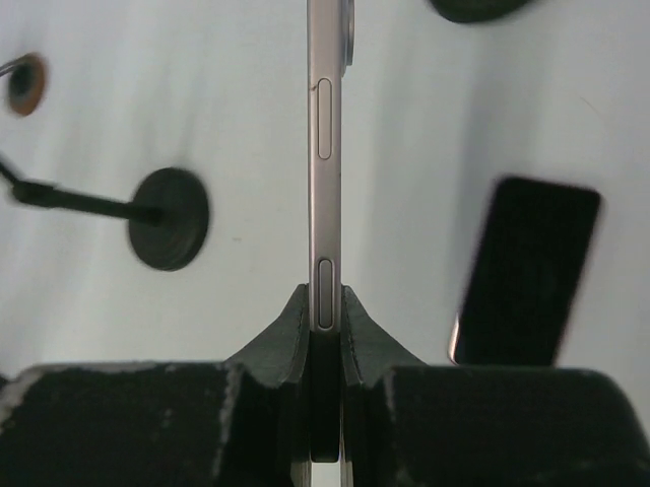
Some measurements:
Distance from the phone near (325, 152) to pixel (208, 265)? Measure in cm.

approximately 33.7 cm

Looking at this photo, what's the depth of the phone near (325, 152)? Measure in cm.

approximately 9.4 cm

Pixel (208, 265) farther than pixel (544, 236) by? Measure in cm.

approximately 13.5 cm

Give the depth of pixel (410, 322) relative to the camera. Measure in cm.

approximately 31.3 cm

